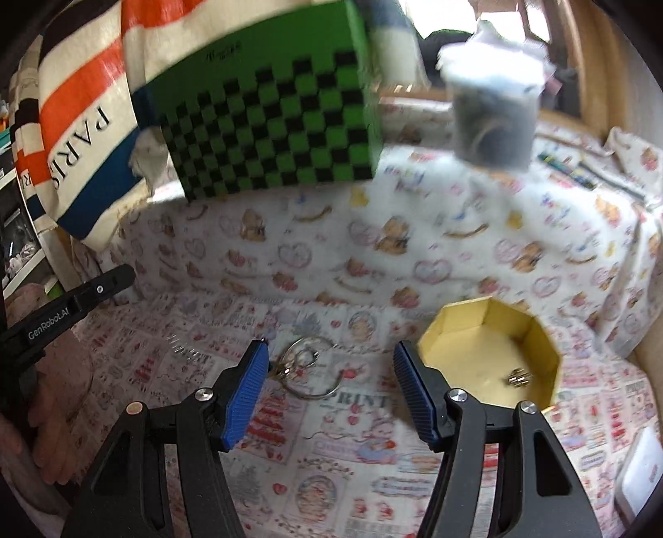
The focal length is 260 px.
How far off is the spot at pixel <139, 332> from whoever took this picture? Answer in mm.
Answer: 284 mm
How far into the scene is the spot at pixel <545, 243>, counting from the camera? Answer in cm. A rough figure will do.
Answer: 16 cm
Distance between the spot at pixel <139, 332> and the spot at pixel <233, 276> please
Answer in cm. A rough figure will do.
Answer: 18 cm
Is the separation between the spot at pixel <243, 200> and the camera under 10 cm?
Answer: nope
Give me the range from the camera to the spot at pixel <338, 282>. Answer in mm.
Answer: 261 mm
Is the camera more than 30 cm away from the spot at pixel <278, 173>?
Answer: nope
